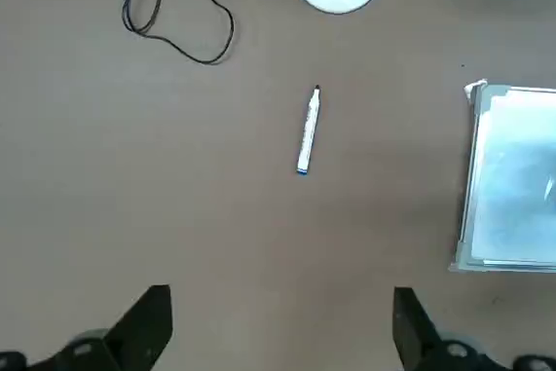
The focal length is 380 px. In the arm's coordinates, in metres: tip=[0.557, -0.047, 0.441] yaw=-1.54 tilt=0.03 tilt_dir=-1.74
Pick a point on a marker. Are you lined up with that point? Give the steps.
Marker: at (315, 103)
Going straight down, the gripper lands at: (294, 165)
Error right in the image ≈ 0.032 m
Error up in the image ≈ 0.093 m
Image right, in the arm's axes = (cos(yaw), sin(yaw)) = (cos(-1.54), sin(-1.54)) = (0.031, -1.000)
Image up, in the arm's axes = (-sin(yaw), cos(yaw)) = (1.000, 0.031)
Move = error right × image right + error up × image up = 0.032 × (0.031, -1.000) + 0.093 × (1.000, 0.031) = (0.094, -0.029) m
New position = tip + move = (0.557, -0.047) + (0.094, -0.029) = (0.651, -0.076) m
Distance to move = √(0.094² + (-0.029)²) = 0.098 m
Lined up (within 0.02 m)? 0.098 ≥ 0.02, so no
